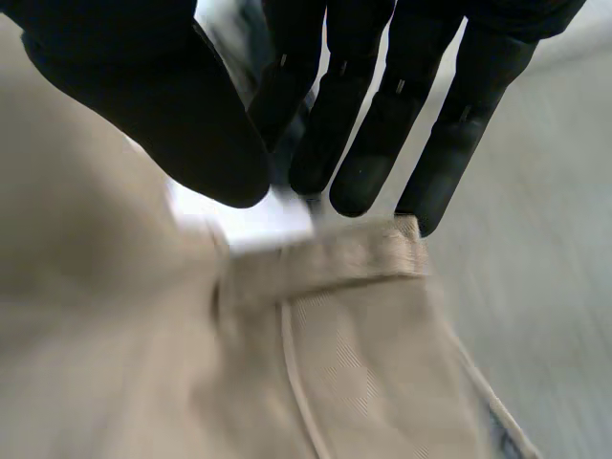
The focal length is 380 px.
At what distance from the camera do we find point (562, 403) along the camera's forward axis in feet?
1.64

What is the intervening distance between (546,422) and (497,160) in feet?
1.49

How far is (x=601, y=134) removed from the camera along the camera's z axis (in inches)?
26.59

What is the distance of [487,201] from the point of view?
69.0 cm

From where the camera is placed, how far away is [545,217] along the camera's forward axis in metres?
0.64

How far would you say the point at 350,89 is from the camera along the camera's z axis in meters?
0.14

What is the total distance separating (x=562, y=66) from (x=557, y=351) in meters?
0.60

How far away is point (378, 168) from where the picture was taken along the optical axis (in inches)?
5.43

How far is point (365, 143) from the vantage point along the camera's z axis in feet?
0.45

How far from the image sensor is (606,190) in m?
0.62

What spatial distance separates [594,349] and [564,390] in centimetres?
7.2

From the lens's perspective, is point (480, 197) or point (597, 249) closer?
point (597, 249)

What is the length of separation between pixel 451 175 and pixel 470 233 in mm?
601

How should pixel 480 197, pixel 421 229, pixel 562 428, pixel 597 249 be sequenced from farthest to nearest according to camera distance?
pixel 480 197
pixel 597 249
pixel 562 428
pixel 421 229

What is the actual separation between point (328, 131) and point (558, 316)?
579 mm

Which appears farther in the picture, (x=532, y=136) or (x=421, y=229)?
(x=532, y=136)

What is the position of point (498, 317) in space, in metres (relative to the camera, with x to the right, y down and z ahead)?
(0.305, 0.142, 0.582)

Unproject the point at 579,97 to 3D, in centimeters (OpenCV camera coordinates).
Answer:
(54.4, -25.5, 73.4)

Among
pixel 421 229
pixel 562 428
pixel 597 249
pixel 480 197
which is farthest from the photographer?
pixel 480 197

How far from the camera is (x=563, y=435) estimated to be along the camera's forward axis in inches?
18.96

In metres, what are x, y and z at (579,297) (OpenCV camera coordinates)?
(0.412, 0.106, 0.556)

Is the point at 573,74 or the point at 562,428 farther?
the point at 573,74

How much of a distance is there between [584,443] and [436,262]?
30.9 centimetres
